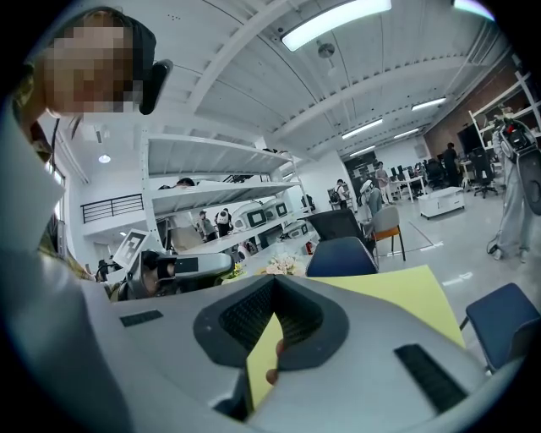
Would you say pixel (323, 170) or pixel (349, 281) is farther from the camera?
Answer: pixel (323, 170)
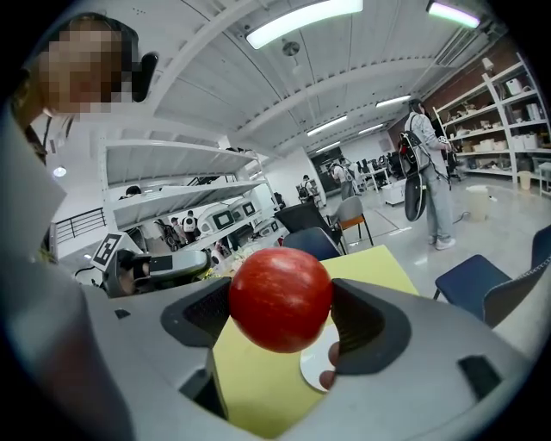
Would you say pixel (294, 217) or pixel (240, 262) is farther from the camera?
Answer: pixel (294, 217)
